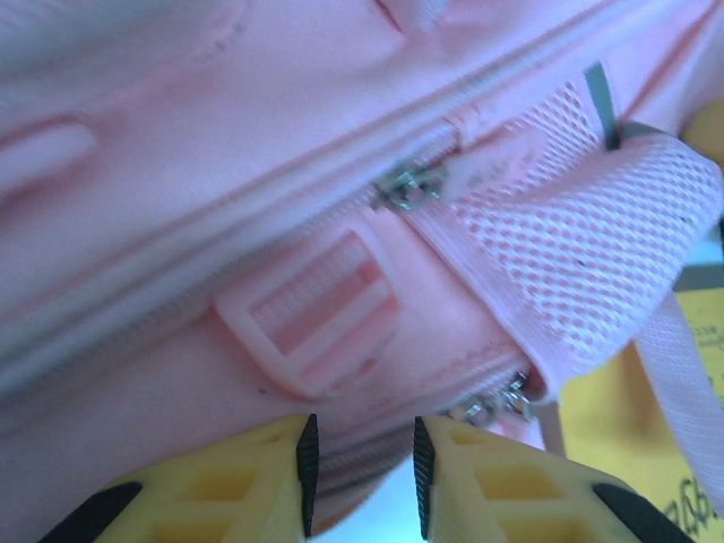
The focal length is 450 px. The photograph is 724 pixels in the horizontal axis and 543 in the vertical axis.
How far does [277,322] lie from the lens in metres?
0.090

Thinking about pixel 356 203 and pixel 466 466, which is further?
pixel 356 203

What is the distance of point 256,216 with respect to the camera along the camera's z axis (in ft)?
0.271

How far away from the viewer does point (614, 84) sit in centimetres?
13.0

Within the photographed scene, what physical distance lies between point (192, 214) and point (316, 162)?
0.081ft

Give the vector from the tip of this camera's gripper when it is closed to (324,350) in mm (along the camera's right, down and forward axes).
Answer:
(-9, -18, -1)

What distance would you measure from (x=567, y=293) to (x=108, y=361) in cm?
9.9

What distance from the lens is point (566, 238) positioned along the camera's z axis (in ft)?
0.351

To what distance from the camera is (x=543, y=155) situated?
0.115m

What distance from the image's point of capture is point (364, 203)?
0.311 feet

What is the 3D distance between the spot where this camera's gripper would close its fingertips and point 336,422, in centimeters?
0.7

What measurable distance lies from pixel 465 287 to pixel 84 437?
0.082 metres

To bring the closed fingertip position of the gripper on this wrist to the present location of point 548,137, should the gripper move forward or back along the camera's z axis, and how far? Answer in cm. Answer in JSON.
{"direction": "forward", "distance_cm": 2.3}

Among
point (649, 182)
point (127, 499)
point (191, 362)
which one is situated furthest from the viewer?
point (649, 182)

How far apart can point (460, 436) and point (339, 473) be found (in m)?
0.030

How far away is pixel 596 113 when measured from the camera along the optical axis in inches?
4.96

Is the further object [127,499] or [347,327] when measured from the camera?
[347,327]

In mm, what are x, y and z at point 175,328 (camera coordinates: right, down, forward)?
(-36, 11, 87)

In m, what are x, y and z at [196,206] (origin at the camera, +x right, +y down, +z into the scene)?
(-0.029, -0.012, 0.079)

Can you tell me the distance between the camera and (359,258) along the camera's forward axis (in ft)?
0.318

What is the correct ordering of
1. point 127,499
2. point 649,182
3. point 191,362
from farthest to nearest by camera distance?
point 649,182 → point 191,362 → point 127,499

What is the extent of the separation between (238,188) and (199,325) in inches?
1.15

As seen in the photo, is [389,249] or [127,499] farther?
[389,249]

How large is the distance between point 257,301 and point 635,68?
13.2cm

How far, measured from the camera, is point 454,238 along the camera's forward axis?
0.102 metres

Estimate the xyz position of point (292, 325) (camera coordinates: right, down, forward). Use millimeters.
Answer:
(-14, 10, 91)

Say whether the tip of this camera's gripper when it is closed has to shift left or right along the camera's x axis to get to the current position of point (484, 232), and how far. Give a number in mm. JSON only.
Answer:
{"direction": "right", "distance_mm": 27}
